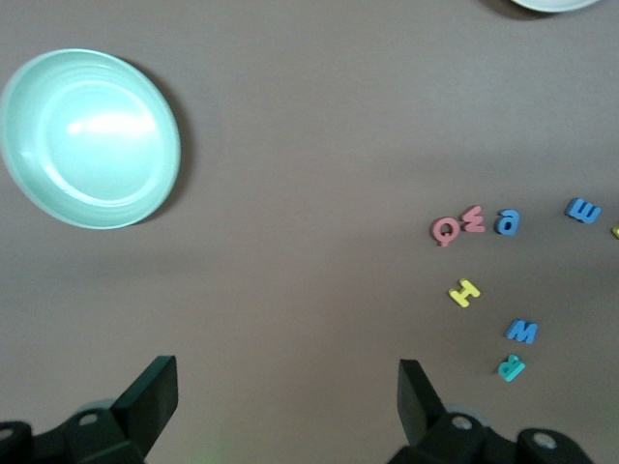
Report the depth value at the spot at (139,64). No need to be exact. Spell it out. Forty-two centimetres
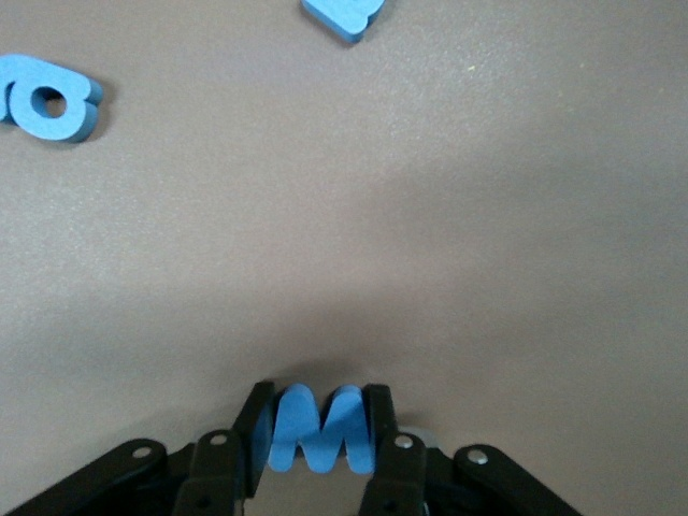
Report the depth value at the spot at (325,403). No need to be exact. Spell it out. Fifteen centimetres
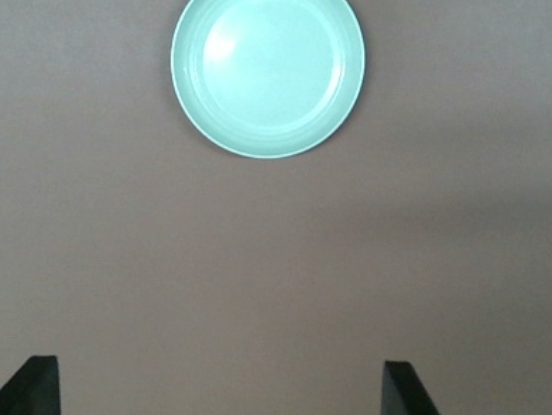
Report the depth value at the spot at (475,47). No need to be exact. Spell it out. Fifty-eight centimetres
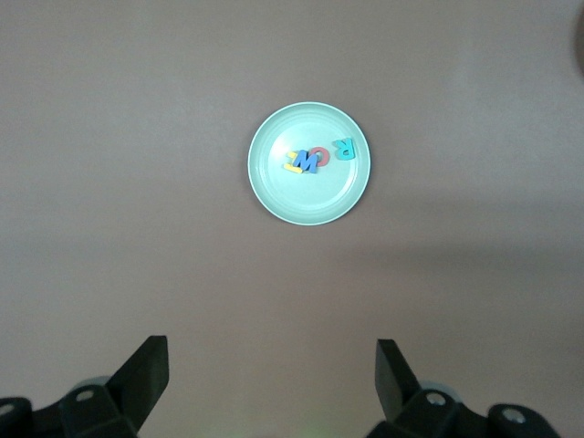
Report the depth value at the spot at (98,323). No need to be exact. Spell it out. Sixty-seven centimetres
